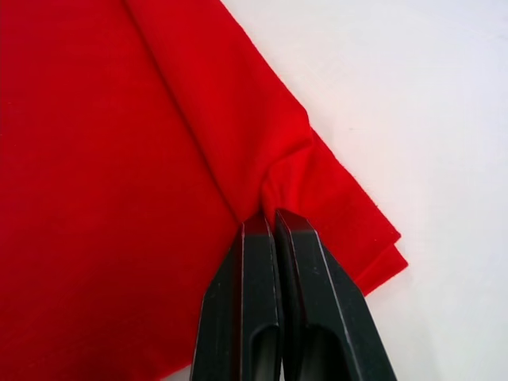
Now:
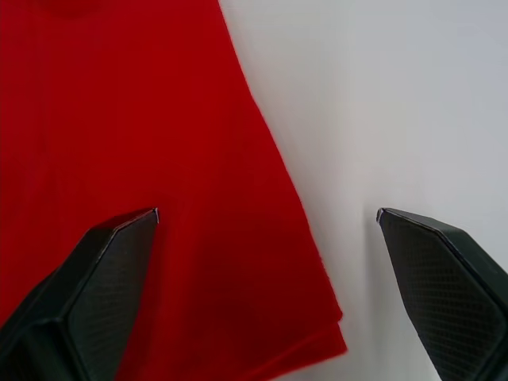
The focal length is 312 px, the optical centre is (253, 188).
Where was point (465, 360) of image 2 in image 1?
on the gripper
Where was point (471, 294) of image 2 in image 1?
on the gripper
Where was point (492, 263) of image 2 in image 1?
on the gripper
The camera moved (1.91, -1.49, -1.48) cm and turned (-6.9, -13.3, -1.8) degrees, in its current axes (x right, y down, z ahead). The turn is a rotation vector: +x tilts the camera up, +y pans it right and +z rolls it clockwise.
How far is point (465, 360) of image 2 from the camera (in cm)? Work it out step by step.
In image 1: it moves with the camera, so can't triangulate
Depth: about 6.2 cm
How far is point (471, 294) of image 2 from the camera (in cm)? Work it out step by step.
In image 1: it moves with the camera, so can't triangulate
Depth: about 6.0 cm
